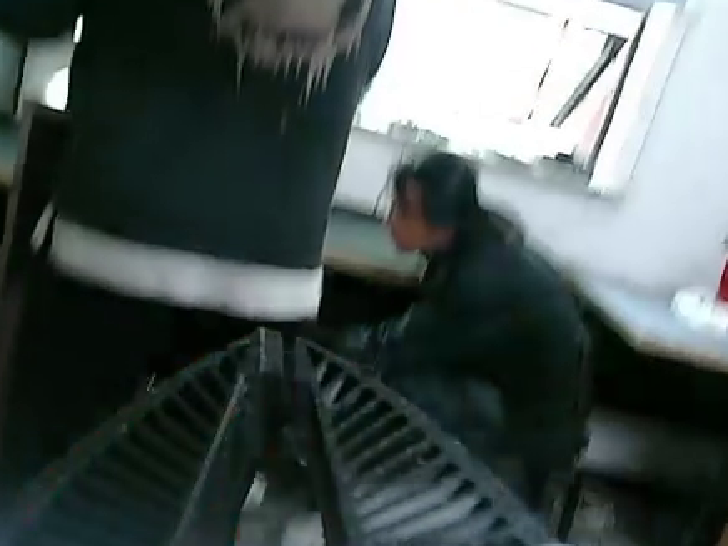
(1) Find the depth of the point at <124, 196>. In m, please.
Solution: 0.873 m.
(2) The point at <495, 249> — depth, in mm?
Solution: 1482 mm.
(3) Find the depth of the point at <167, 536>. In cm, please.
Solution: 8.7 cm.
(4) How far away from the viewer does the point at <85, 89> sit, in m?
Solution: 0.859 m.
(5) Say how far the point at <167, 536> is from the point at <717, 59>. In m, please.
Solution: 2.774 m.
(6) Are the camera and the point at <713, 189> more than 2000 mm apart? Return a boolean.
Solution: True
